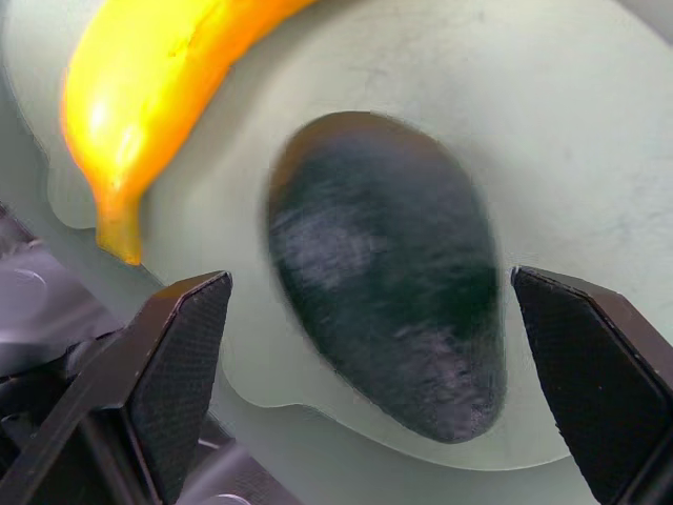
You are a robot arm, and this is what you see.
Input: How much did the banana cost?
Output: Can't tell from the photo
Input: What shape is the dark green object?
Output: It is a rounded oval, a bit like an egg.
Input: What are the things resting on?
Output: A pale, wavy-edged surface
Input: What depth does the camera see the point at (x=603, y=266) at? Answer in a sentence.
Output: Seen from the camera, the point at (x=603, y=266) lies at a depth of 12.9 cm.
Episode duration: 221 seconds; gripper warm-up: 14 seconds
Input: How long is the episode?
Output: The episode lasts 221 seconds.
Input: Figure out the depth difference between the point at (x=256, y=388) and the closer point at (x=384, y=394)
Answer in a sentence.
Output: The range offset of the point at (x=256, y=388) beyond the point at (x=384, y=394) is 4.1 cm.
Input: Roughly how far is the avocado located at (x=385, y=274) from the point at (x=206, y=22) in the actual scene? Answer in a sentence.
Output: The distance of the avocado located at (x=385, y=274) from the point at (x=206, y=22) is about 9.9 cm.
Input: I want the one farther from the camera, the avocado located at (x=385, y=274) or the point at (x=229, y=216). Answer in a sentence.
Output: Between the avocado located at (x=385, y=274) and the point at (x=229, y=216), the object deeper in the scene is the point at (x=229, y=216).
